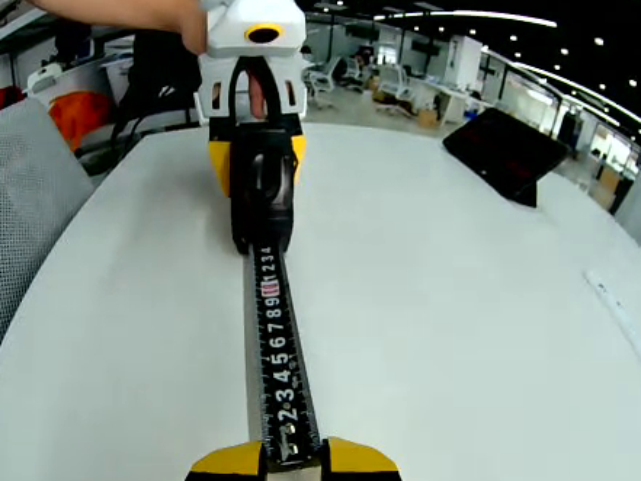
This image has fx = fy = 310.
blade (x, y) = (278, 358)
